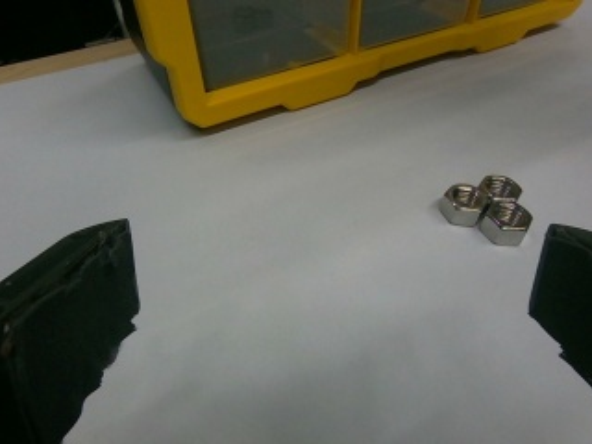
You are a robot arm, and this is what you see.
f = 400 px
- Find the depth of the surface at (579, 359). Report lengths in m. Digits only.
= 0.077
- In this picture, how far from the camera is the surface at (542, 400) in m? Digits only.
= 0.150
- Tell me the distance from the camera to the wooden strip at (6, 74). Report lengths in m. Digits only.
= 0.354
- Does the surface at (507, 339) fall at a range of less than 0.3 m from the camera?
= Yep.
